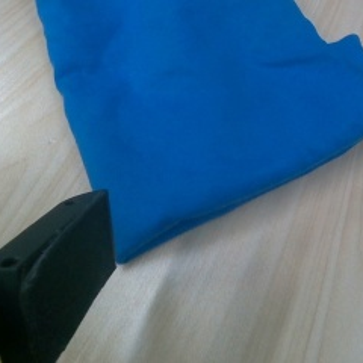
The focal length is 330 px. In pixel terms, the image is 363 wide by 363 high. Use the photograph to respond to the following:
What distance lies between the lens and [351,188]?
15.0 cm

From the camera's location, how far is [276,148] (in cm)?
14.1

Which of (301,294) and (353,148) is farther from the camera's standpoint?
(353,148)

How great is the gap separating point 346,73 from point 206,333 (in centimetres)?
13.4

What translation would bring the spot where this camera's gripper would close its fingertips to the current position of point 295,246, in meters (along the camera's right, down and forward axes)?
(0.025, 0.021, 0.029)

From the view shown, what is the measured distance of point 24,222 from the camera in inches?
6.17

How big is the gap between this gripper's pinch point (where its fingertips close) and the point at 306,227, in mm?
47

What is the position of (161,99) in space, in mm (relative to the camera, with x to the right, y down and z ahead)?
(-10, -41, 165)

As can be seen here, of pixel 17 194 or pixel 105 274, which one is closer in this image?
pixel 105 274

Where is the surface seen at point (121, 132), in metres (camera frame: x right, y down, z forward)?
(-0.028, -0.023, 0.161)

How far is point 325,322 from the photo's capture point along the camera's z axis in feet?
0.410

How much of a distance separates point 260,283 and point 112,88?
123 mm

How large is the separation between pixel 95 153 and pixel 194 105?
51mm

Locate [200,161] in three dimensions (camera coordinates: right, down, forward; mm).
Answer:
(9, -9, 142)

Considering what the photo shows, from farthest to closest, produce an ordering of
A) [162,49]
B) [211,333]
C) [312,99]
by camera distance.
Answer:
[162,49], [312,99], [211,333]

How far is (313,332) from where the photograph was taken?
12.4 centimetres

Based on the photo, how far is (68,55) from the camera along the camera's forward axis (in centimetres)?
18.7

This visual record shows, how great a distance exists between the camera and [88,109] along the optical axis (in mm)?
173

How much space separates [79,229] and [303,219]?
0.103 m

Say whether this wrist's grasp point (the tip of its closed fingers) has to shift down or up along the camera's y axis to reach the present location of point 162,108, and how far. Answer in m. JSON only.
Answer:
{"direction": "up", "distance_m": 0.043}

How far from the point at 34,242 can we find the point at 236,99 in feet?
0.387

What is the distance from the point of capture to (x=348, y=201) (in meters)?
0.147

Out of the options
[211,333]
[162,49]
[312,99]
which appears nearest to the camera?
[211,333]

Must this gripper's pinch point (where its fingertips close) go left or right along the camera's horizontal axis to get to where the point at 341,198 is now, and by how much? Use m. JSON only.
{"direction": "right", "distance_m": 0.051}

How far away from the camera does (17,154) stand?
6.85 inches

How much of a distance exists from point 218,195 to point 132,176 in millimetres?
39

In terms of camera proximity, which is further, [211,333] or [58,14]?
[58,14]
